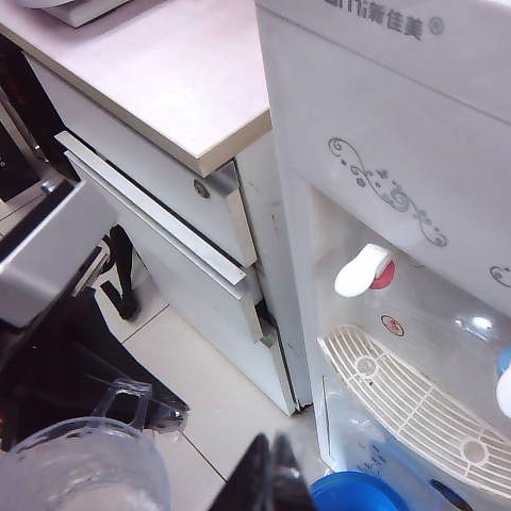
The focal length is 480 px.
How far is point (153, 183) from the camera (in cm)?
63.4
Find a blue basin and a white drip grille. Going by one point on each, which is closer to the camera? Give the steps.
Blue basin: at (358, 495), depth ≈ 79.6 cm
White drip grille: at (423, 409), depth ≈ 45.4 cm
Compare the depths: 45.4 < 79.6
Closer: white drip grille
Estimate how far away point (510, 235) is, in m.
0.22
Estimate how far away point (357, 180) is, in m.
0.27
